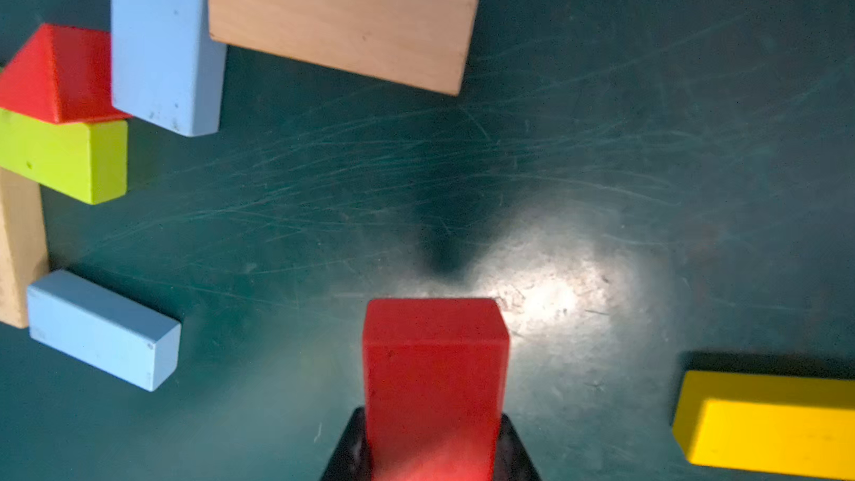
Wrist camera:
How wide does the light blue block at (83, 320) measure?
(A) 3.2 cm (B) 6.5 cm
A
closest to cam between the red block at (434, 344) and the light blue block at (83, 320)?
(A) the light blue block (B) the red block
B
